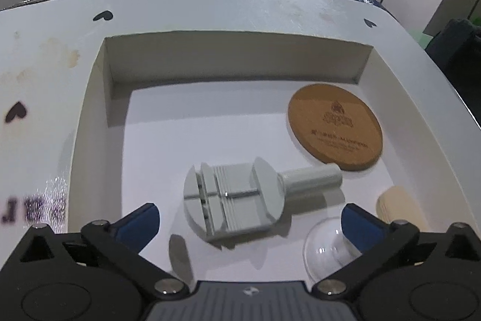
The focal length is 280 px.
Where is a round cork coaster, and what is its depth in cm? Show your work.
Position in the image: (335, 127)
Edges: (292, 96), (379, 158)
Size in the image = √((379 - 292)² + (158 - 96)²) = 107 px
Real size ≈ 10.0 cm
Depth = focal length × real size / size in the image = 280 × 10.0 / 107 = 26.2 cm
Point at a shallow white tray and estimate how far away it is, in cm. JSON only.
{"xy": [235, 57], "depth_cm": 24.8}
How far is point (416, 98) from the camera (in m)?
0.323
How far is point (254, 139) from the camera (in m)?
0.228
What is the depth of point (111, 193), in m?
0.176
